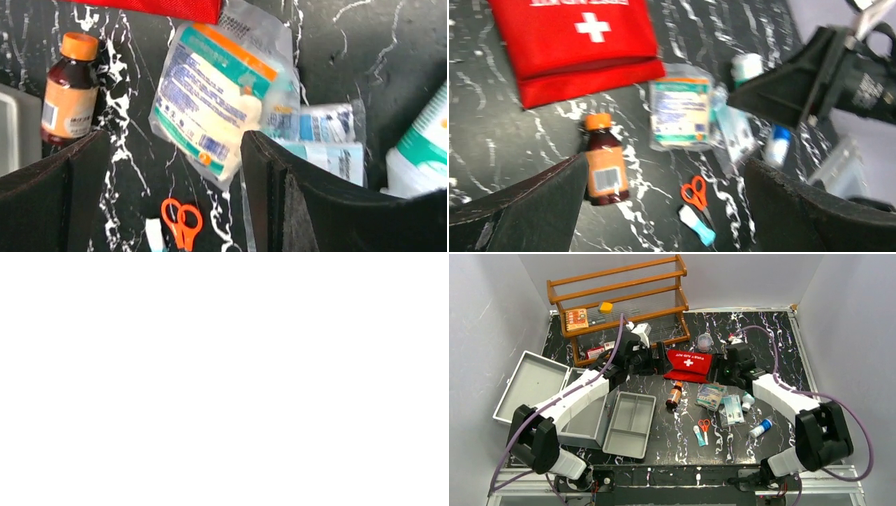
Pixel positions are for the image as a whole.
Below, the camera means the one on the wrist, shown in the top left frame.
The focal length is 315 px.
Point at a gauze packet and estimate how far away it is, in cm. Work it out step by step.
Location: (211, 97)
Opposite edges: (179, 147), (286, 27)
Apparent span = sqrt((286 - 179)^2 + (147 - 27)^2) = 161 px
True span ≈ 11.7 cm
Depth = focal length * true span / apparent span = 315 * 11.7 / 161 = 22.9 cm
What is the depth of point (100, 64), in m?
0.291
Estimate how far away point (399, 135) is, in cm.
18.5
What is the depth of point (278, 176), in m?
0.090
